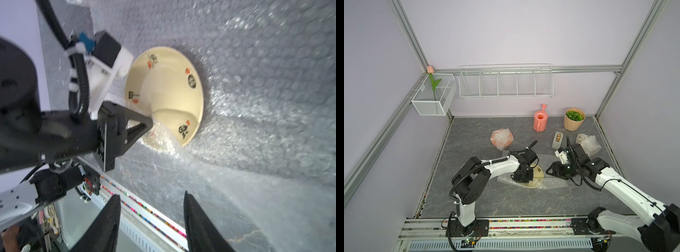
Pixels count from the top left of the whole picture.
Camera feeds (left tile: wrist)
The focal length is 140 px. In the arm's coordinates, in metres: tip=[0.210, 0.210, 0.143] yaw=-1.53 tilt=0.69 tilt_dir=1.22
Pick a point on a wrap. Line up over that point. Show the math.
Wrap: pixel (253, 87)
Where the gripper would land: (207, 145)
Error right in the image ≈ 0.043 m
Error up in the image ≈ 0.074 m
Image right, in the arm's axes = (cos(yaw), sin(yaw)) = (cos(-1.53), sin(-1.53)) = (0.041, -0.999)
Image up, in the arm's axes = (-sin(yaw), cos(yaw)) = (0.999, 0.041)
Move = error right × image right + error up × image up = 0.043 × (0.041, -0.999) + 0.074 × (0.999, 0.041) = (0.076, -0.040) m
New position = tip + move = (0.210, 0.210) + (0.076, -0.040) = (0.286, 0.170) m
Length of the move = √(0.076² + (-0.040)²) = 0.086 m
Lined up already (within 0.02 m)? 0.086 ≥ 0.02, so no
